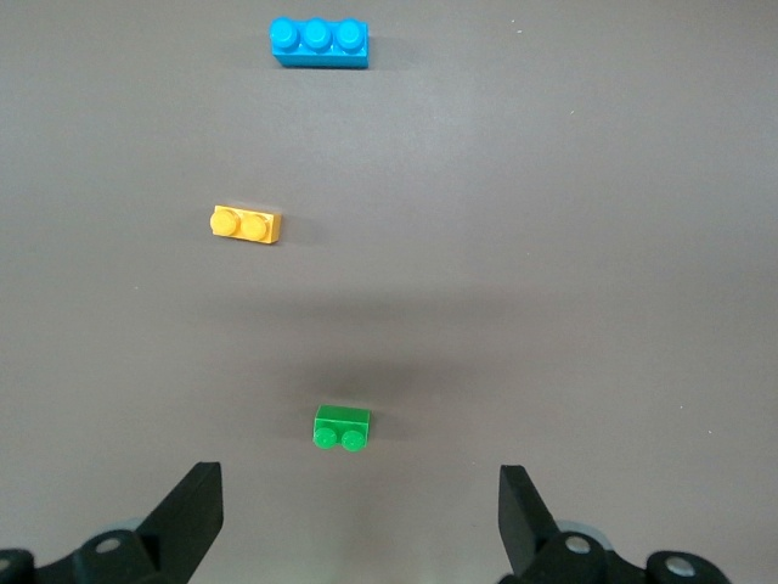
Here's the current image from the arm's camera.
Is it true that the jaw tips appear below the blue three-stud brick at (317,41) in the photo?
Yes.

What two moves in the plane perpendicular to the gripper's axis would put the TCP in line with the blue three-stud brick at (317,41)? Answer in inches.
It's 2.5 inches to the left and 11.1 inches up.

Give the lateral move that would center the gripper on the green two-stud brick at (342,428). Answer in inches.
About 2.0 inches to the left.

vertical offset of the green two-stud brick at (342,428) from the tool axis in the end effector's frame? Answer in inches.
The gripper's vertical error to the green two-stud brick at (342,428), expressed in its own frame, is 4.9 inches down.

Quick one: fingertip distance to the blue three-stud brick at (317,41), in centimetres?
approx 42.9 centimetres

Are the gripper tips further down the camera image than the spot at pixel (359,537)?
No.

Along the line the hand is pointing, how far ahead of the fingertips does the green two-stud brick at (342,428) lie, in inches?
That'd be 14.9 inches.

